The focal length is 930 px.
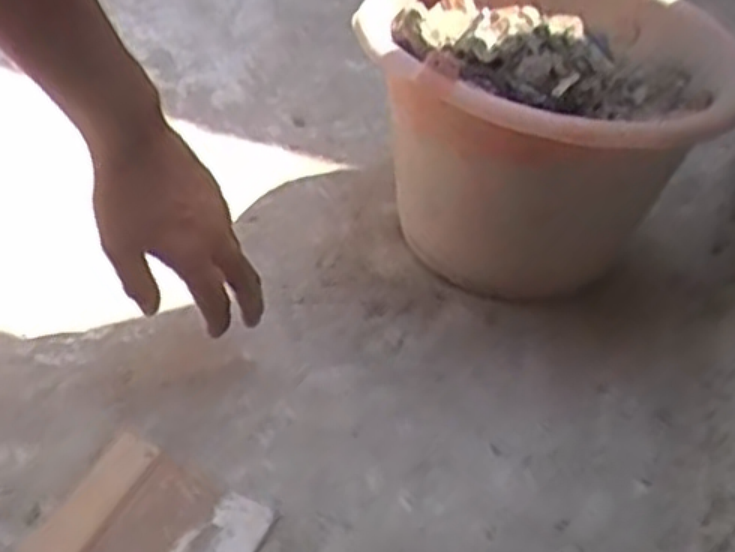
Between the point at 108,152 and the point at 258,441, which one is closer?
the point at 108,152

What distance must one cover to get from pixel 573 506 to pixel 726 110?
0.943ft

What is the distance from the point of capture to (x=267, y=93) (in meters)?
0.92

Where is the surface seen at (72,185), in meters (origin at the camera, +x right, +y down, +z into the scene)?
(-0.289, -0.089, 0.899)

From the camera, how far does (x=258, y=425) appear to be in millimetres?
603

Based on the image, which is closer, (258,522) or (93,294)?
(258,522)

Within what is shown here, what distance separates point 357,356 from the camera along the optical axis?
0.66m

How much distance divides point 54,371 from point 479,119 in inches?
12.90

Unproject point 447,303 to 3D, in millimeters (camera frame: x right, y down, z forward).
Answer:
(62, 22, 717)

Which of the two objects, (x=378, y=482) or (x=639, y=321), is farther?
(x=639, y=321)

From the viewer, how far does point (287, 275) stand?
726 mm

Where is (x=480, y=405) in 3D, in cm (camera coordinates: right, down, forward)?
(7.8, 8.9, 63.9)

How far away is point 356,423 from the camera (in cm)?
61.6

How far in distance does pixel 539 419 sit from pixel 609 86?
236 mm

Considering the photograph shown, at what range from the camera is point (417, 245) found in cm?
73.2

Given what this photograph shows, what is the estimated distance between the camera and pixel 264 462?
0.58m

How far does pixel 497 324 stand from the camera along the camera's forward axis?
2.327ft

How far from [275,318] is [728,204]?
40.0cm

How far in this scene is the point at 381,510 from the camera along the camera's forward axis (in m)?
0.57

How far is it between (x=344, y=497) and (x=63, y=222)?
484 mm

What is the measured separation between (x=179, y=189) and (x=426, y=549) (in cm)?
26.1

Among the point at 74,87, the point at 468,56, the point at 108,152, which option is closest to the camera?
the point at 74,87

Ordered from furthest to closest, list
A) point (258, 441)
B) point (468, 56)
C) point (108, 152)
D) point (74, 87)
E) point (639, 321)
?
1. point (639, 321)
2. point (468, 56)
3. point (258, 441)
4. point (108, 152)
5. point (74, 87)
